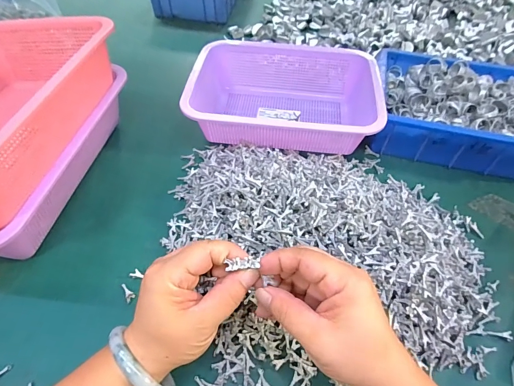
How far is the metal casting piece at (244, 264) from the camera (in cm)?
24.1
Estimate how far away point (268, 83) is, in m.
0.470
